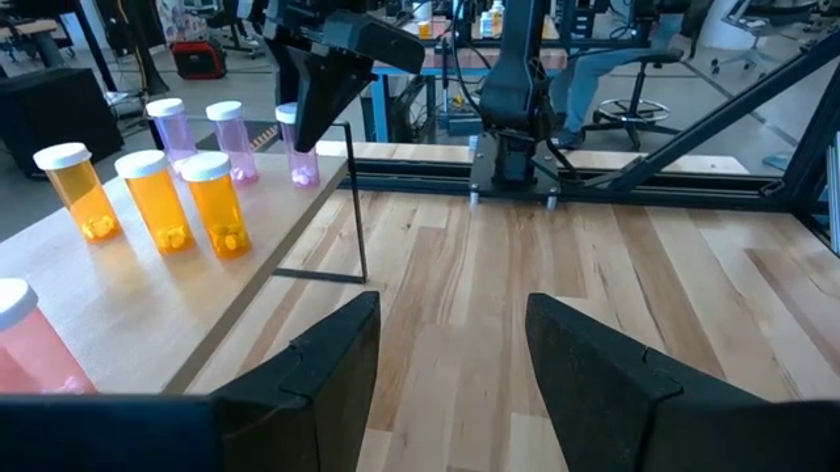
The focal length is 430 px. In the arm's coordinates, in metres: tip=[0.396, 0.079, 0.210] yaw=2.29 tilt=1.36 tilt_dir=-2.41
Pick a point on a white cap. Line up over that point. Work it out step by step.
White cap: pixel (59, 156)
Spot straight below the gripper: below the image
Error right in the image: about -0.236 m
Error up in the image: about 0.163 m
Image right, in the arm's axes = (cos(yaw), sin(yaw)) = (cos(2.29), sin(2.29)) = (-0.659, 0.752)
Image up, in the arm's axes = (-sin(yaw), cos(yaw)) = (-0.752, -0.659)
Move = error right * image right + error up * image up = -0.236 * (-0.659, 0.752) + 0.163 * (-0.752, -0.659) = (0.033, -0.285) m
Goal = tip + move = (0.396, 0.079) + (0.033, -0.285) = (0.429, -0.206) m
Length of the move = sqrt(0.033^2 + (-0.285)^2) = 0.287 m
Already lined up (within 0.02 m)? 0.287 >= 0.02, so no
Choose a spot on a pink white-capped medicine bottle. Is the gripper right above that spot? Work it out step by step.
Pink white-capped medicine bottle: pixel (226, 110)
Spot straight below the gripper: below the image
Error right in the image: about -0.163 m
Error up in the image: about 0.244 m
Image right, in the arm's axes = (cos(yaw), sin(yaw)) = (cos(2.29), sin(2.29)) = (-0.659, 0.752)
Image up, in the arm's axes = (-sin(yaw), cos(yaw)) = (-0.752, -0.659)
Move = error right * image right + error up * image up = -0.163 * (-0.659, 0.752) + 0.244 * (-0.752, -0.659) = (-0.076, -0.283) m
Goal = tip + move = (0.396, 0.079) + (-0.076, -0.283) = (0.320, -0.204) m
Length of the move = sqrt((-0.076)^2 + (-0.283)^2) = 0.293 m
Lined up (within 0.02 m)? 0.293 >= 0.02, so no
